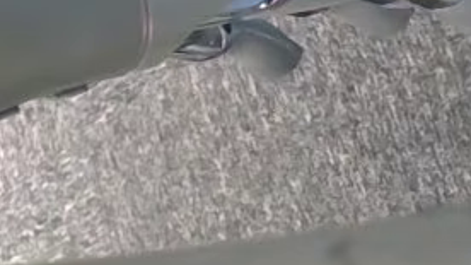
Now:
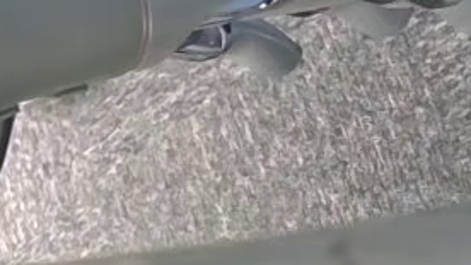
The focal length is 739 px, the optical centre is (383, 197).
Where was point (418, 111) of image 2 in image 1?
[439, 72]
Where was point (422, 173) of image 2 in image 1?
[439, 136]
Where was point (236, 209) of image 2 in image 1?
[236, 165]
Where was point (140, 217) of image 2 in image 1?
[131, 170]
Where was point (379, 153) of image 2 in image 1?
[394, 113]
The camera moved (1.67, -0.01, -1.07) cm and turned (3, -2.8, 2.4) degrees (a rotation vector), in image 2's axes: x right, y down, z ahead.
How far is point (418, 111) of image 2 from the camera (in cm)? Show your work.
Same point in image 1: (439, 72)
Lens distortion: small
With the camera's turn undone = (439, 72) rotated by (-3, 2.8, -2.4) degrees = (470, 108)
Disparity in x = 470 - 418 = 52 px
Pixels from centre = 470 - 383 = 87 px
Depth = (focal length * move right - pixels from centre * move ahead) / disparity = (739 * 1.67 - 87 * (-1.07)) / 52 = (1234.13 - (-93.09)) / 52 = 1327.22 / 52 = 25.5 cm
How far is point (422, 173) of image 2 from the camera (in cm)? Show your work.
Same point in image 1: (439, 136)
Lens distortion: small
With the camera's turn undone = (439, 136) rotated by (-3, 2.8, -2.4) degrees = (473, 172)
Disparity in x = 473 - 422 = 51 px
Pixels from centre = 473 - 383 = 90 px
Depth = (focal length * move right - pixels from centre * move ahead) / disparity = (739 * 1.67 - 90 * (-1.07)) / 51 = (1234.13 - (-96.3)) / 51 = 1330.43 / 51 = 26.1 cm
